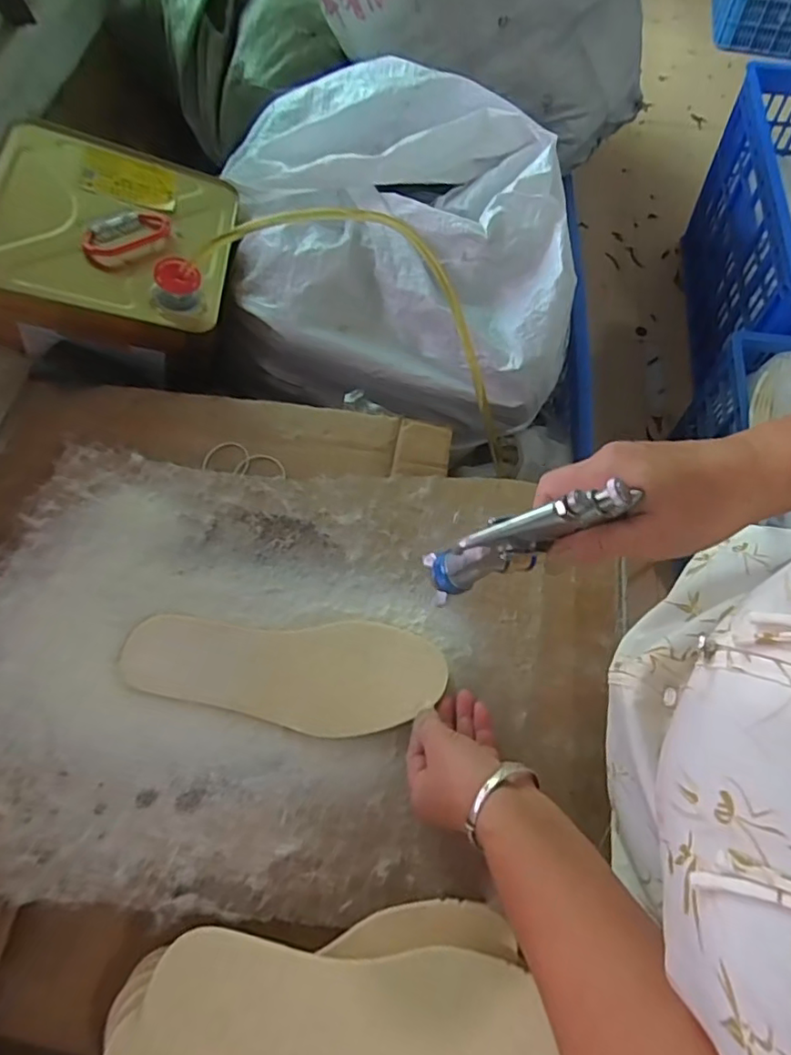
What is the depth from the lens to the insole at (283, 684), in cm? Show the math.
Edge pixels: (117, 672), (448, 684)
Real size across the line of sight: about 28.4 cm
Size in pixels = sqrt((448 - 117)^2 + (684 - 672)^2) = 331 px
Focal length: about 580 px
Distance from the camera = focal length * real size / size in pixels = 580 * 28.4 / 331 = 49.8 cm
